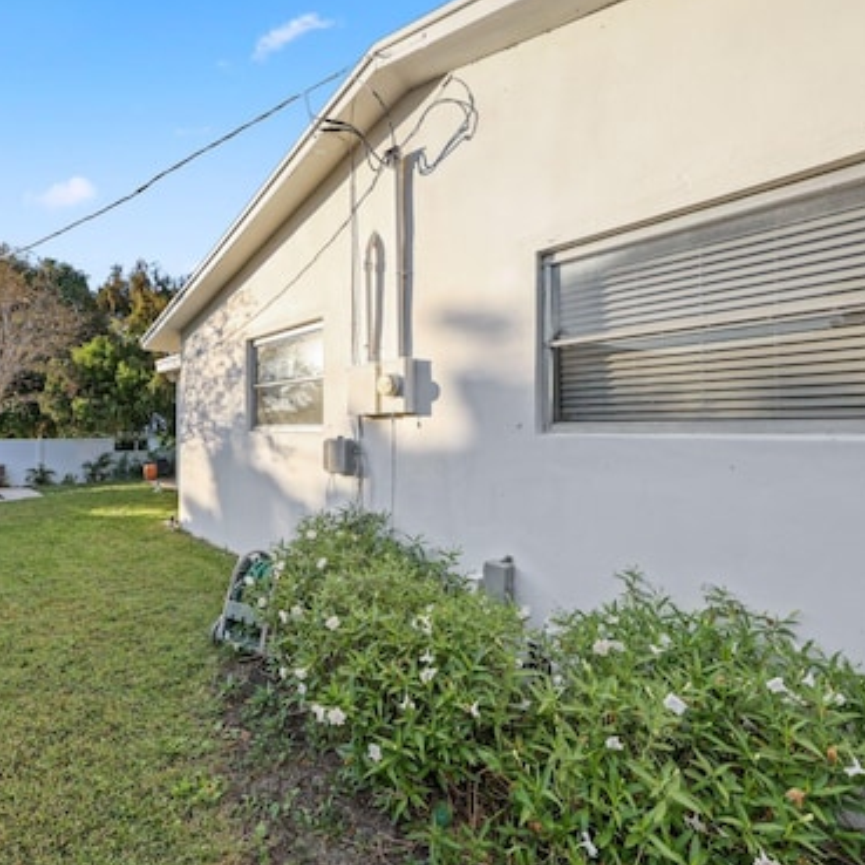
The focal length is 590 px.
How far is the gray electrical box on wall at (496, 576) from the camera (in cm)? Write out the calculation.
Opposite edges: (509, 555), (509, 603)
Real size ≈ 31.4 cm
Size in the image = 603 - 555 = 48 px
Depth = focal length * real size / size in the image = 590 * 31.4 / 48 = 386.0 cm
